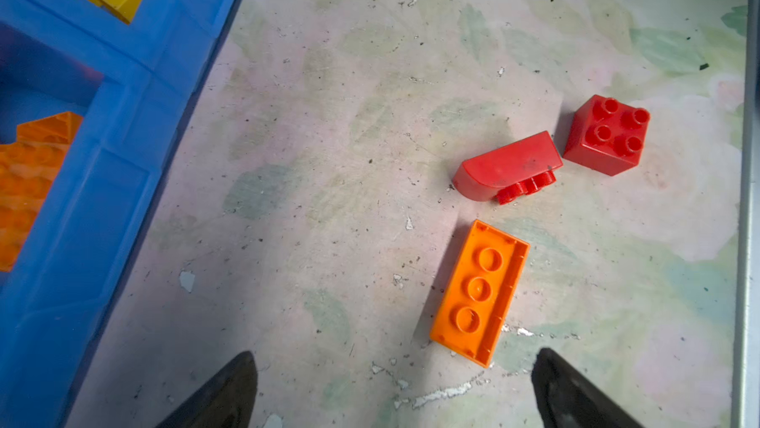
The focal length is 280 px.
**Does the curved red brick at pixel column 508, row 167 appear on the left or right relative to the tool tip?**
right

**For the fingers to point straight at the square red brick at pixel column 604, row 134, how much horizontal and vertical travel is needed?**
right by 115 mm, then up by 45 mm

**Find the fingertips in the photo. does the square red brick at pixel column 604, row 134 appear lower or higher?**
higher

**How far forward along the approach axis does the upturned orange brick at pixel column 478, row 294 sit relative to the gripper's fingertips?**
50 mm

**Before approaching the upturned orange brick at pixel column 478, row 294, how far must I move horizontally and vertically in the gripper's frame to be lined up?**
right by 45 mm, then down by 26 mm

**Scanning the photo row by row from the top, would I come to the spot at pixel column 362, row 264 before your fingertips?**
yes

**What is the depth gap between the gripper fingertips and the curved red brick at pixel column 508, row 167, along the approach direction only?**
70 mm

